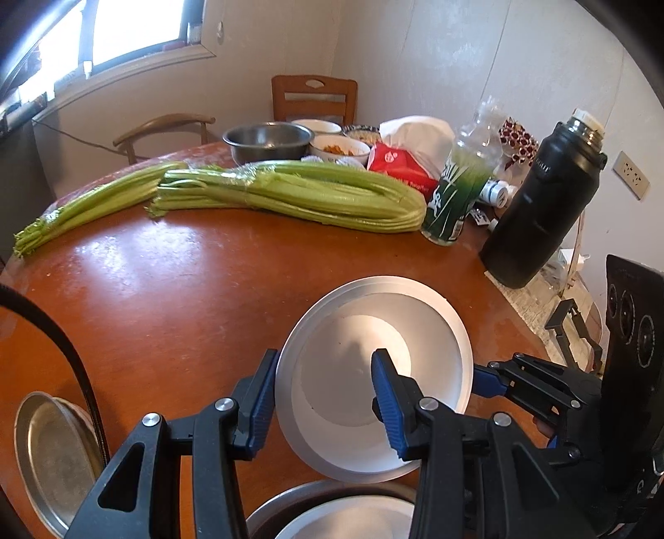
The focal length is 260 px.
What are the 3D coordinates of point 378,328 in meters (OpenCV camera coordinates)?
(0.031, 0.024, 0.157)

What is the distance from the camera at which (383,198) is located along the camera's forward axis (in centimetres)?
31.4

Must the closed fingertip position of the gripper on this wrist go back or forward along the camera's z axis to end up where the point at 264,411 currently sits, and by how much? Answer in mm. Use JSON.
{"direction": "back", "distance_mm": 45}

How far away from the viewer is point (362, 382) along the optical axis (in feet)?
0.49

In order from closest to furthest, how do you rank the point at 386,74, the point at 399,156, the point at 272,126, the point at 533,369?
1. the point at 533,369
2. the point at 399,156
3. the point at 272,126
4. the point at 386,74

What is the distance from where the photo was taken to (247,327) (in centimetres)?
22.9

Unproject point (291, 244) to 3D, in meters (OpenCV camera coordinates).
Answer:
(-0.046, -0.056, 0.306)

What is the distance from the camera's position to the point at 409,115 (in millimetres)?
792

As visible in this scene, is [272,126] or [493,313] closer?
[493,313]

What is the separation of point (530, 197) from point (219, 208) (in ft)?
1.42

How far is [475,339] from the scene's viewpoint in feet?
0.85

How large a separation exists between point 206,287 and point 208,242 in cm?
7.1

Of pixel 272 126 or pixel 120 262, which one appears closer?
pixel 120 262

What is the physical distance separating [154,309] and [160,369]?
0.07 meters

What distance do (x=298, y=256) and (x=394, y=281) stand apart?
19.0 cm

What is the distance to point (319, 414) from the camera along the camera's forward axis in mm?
136

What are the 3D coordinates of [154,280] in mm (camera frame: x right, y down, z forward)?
(-200, -11, 241)

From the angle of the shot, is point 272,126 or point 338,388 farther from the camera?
point 272,126

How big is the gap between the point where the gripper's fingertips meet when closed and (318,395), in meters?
0.03

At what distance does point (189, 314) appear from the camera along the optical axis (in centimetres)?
22.5

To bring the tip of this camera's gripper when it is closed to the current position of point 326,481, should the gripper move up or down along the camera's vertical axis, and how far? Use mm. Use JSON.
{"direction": "down", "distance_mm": 82}

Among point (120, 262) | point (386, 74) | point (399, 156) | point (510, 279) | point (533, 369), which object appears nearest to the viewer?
point (533, 369)

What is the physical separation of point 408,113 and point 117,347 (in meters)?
1.10

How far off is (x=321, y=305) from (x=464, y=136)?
0.939ft

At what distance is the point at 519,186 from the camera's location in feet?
1.75

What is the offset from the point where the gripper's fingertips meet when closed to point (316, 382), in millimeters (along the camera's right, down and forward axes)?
(-7, 19, 11)

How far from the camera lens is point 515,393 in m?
0.11
